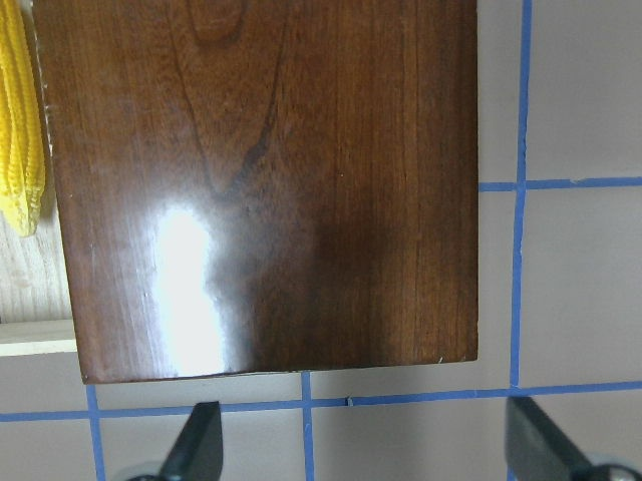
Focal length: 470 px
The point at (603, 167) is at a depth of 0.510 m.
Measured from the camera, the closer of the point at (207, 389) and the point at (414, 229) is the point at (414, 229).
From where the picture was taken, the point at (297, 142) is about 0.284 m away.
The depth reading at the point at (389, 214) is 0.294 m.
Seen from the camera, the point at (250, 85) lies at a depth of 0.278 m.
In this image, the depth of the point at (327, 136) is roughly 0.284 m.
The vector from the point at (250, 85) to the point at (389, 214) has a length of 0.115 m.
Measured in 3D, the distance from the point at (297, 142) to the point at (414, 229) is 0.091 m.
